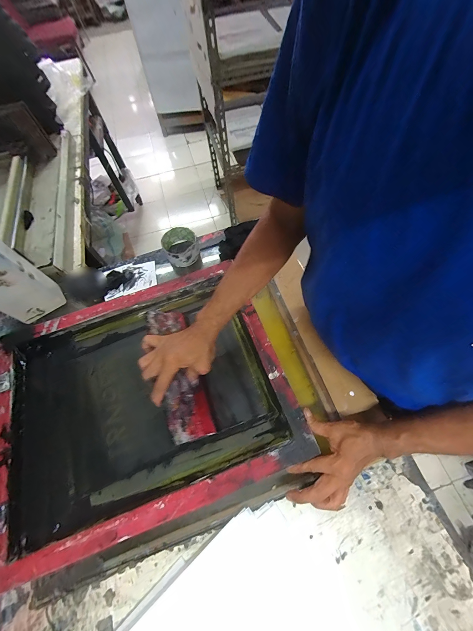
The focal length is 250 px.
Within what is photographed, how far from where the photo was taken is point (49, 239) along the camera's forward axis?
25.74 inches

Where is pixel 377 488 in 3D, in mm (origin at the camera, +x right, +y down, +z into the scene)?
(227, 279, 402)

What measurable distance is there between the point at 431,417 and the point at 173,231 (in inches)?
23.75

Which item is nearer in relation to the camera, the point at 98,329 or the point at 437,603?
the point at 437,603

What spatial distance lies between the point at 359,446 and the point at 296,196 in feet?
1.221

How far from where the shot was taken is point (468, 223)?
0.143 metres

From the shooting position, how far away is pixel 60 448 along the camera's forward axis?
0.472 meters

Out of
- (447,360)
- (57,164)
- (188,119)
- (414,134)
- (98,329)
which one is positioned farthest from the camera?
(188,119)

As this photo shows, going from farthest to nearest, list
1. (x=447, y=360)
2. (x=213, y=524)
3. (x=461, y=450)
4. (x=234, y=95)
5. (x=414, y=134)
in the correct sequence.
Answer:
(x=234, y=95) → (x=213, y=524) → (x=461, y=450) → (x=447, y=360) → (x=414, y=134)

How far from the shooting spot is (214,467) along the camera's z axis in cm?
41.7

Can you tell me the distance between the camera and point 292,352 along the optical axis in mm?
556

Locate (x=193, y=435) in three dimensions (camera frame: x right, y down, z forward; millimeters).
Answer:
(-69, 195, 406)

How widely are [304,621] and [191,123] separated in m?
2.697

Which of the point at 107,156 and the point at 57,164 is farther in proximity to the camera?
the point at 107,156

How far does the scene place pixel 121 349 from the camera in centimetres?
51.9

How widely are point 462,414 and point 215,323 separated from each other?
366 millimetres

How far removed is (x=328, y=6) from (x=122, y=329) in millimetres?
534

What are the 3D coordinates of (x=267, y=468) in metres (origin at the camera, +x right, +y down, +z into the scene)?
(0.048, 0.237, 0.386)

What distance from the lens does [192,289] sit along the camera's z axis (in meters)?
0.559

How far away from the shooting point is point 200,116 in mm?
2074

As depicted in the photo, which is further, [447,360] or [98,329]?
[98,329]

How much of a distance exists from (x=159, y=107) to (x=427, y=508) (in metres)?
2.635

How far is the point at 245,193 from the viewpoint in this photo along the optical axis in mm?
1698
